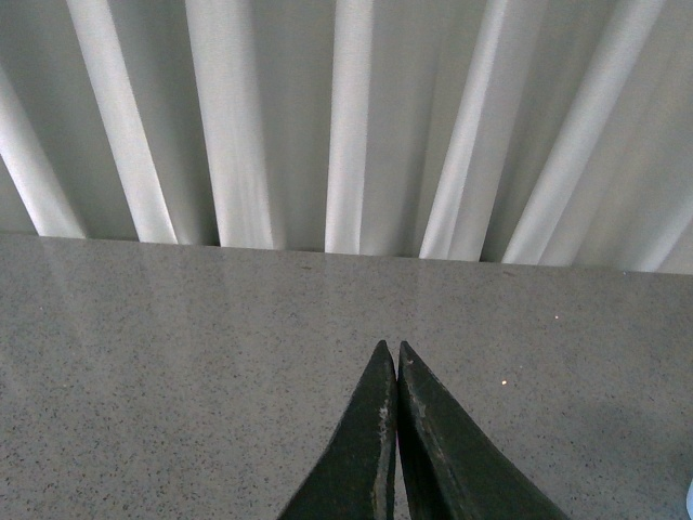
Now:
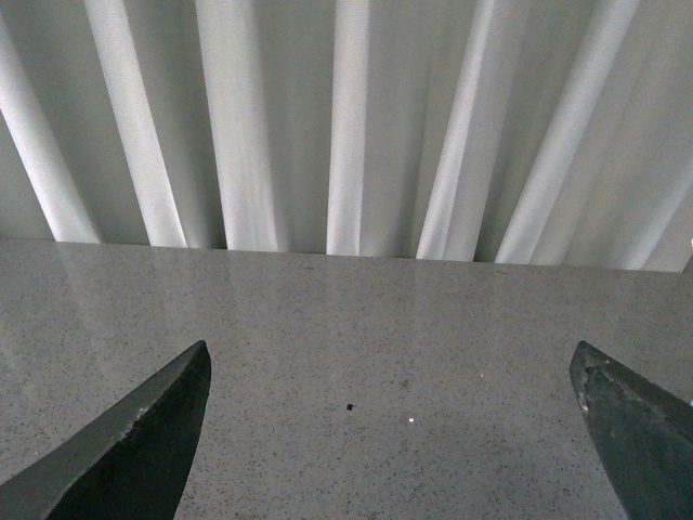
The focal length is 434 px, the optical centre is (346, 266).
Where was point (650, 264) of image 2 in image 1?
[666, 266]
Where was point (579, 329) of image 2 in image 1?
[592, 338]
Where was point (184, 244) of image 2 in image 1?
[174, 240]
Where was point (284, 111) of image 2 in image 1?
[280, 100]
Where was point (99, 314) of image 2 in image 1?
[82, 318]
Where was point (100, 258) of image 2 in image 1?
[85, 255]
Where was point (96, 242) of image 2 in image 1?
[81, 237]
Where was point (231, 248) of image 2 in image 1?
[224, 245]
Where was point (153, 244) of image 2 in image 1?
[141, 239]
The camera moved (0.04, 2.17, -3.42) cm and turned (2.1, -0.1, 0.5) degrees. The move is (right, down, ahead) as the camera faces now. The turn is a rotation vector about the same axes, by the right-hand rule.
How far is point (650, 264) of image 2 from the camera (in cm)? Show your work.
In image 1: (666, 266)
Lens distortion: small
Corrected for the turn = (666, 266) rotated by (-2.1, 0.1, -0.5) degrees = (667, 279)
Disparity in x = 667 - 650 = 17 px
Pixels from centre = 667 - 346 = 321 px
Depth = (focal length * move right - pixels from centre * move ahead) / disparity = (434 * 0.04 - 321 * (-3.42)) / 17 = (17.36 - (-1097.82)) / 17 = 1115.18 / 17 = 65.6 cm
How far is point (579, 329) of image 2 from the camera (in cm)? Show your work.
In image 1: (592, 338)
Lens distortion: small
Corrected for the turn = (592, 338) rotated by (-2.1, 0.1, -0.5) degrees = (595, 352)
Disparity in y = 352 - 329 = 23 px
Pixels from centre = 352 - 266 = 86 px
Depth = (focal length * move down - pixels from centre * move ahead) / disparity = (434 * 2.17 - 86 * (-3.42)) / 23 = (941.78 - (-294.12)) / 23 = 1235.9 / 23 = 53.7 cm
